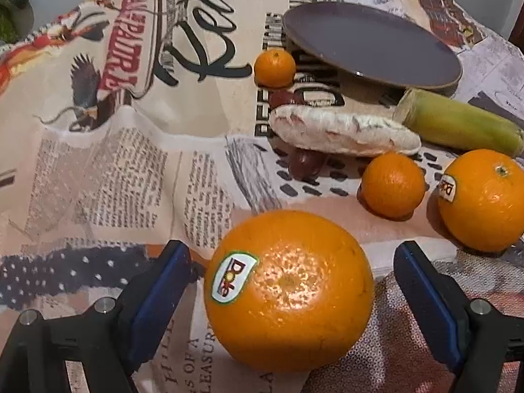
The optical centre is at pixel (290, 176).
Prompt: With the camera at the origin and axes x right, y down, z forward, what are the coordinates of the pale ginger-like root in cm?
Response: (2.8, -1.8, 16.3)

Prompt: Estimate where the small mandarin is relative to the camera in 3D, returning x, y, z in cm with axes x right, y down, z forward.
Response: (5.3, 1.1, 15.5)

